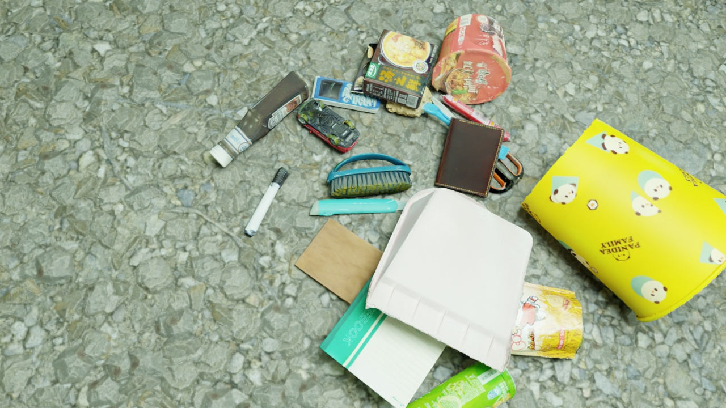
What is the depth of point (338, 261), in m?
0.831
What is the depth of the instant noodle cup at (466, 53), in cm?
93.9
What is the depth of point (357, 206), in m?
0.873
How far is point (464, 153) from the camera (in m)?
0.889
